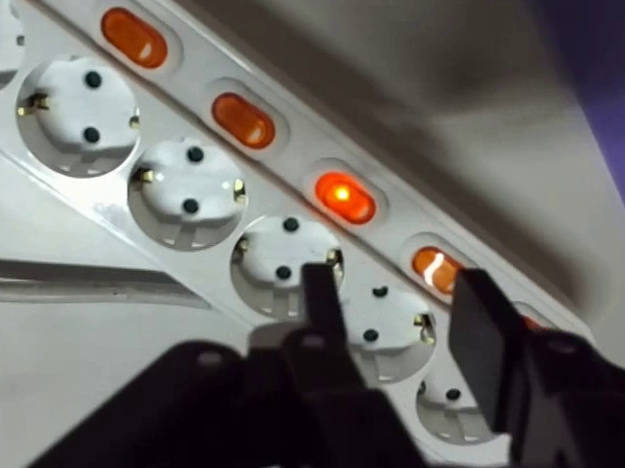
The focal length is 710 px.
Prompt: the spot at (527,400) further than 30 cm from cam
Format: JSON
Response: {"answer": false}

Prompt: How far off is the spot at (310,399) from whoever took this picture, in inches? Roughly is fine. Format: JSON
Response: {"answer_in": 4}

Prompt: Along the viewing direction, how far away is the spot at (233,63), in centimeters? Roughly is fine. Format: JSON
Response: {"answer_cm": 22}

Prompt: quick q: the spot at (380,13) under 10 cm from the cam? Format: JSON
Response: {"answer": false}

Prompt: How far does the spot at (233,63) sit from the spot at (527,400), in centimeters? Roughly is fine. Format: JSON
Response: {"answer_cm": 14}

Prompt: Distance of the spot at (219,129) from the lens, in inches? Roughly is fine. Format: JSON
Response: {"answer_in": 9}

